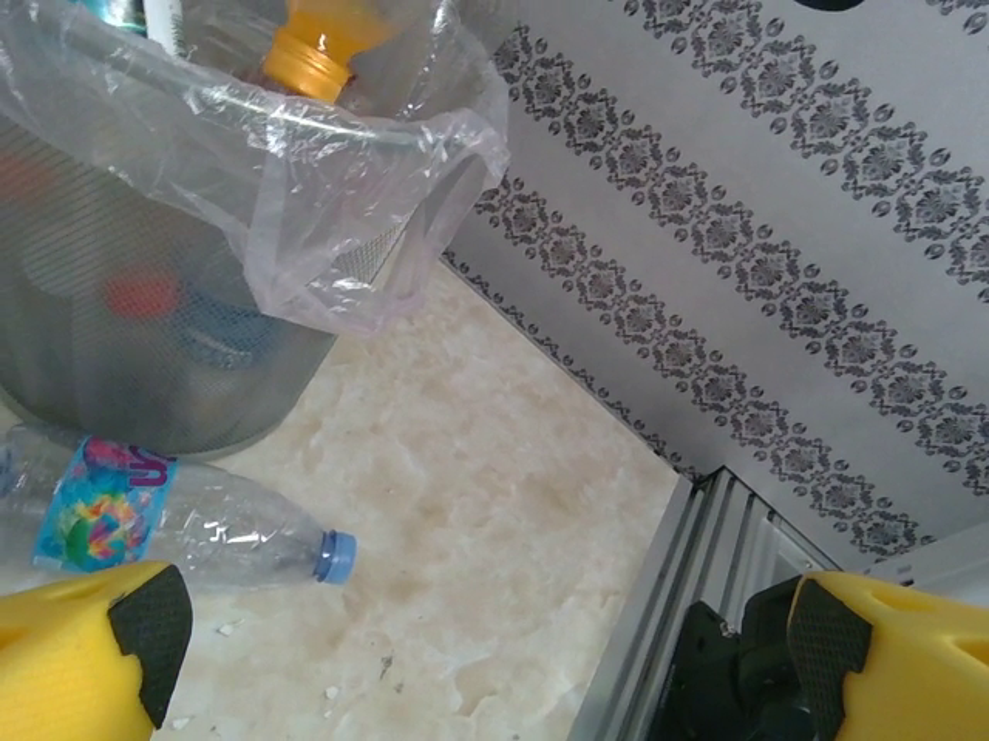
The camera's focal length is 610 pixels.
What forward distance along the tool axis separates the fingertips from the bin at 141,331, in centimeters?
21.2 cm.

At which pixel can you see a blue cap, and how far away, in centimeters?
336,558, 36.7 cm

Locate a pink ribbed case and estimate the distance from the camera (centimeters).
No pink ribbed case in view.

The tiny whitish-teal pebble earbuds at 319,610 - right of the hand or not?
Tiny whitish-teal pebble earbuds not visible.

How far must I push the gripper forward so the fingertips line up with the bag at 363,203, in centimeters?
18.6 cm.

